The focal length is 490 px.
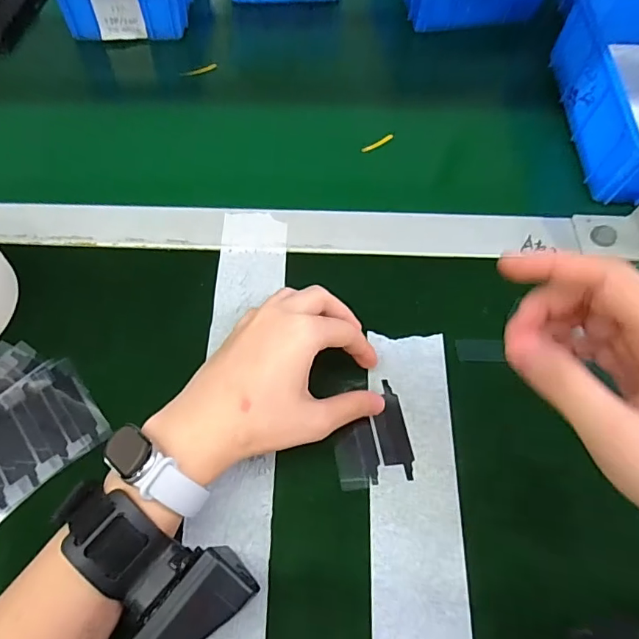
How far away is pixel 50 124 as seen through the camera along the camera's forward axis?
516 millimetres

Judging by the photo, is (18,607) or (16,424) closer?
(18,607)

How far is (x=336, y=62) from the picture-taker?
62.3cm

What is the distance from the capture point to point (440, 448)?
1.031ft

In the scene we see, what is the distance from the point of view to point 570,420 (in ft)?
0.680

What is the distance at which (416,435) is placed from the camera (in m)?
0.318

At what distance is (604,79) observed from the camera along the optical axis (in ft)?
1.397

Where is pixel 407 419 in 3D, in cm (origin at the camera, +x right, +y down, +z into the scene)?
(5.4, 6.4, 32.3)

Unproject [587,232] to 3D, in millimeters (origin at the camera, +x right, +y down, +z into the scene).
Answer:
(203, -66, 410)

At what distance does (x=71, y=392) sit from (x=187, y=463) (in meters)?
0.132

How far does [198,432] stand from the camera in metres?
0.237

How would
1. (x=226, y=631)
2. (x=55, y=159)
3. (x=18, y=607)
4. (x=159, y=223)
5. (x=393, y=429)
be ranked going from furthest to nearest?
1. (x=55, y=159)
2. (x=159, y=223)
3. (x=393, y=429)
4. (x=226, y=631)
5. (x=18, y=607)

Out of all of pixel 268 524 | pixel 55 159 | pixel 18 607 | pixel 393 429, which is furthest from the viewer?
pixel 55 159

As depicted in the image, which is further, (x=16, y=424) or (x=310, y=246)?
(x=310, y=246)

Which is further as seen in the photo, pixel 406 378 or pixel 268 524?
pixel 406 378

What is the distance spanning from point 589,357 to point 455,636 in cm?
15.9

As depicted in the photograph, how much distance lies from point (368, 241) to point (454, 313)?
0.085 m

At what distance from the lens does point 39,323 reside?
449 mm

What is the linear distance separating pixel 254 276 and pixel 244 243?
1.29 inches

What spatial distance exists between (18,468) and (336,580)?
0.667 feet

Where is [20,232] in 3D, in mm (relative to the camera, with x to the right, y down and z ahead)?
(-243, -71, 369)

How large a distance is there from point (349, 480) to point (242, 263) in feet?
0.582

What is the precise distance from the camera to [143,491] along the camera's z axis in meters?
0.211
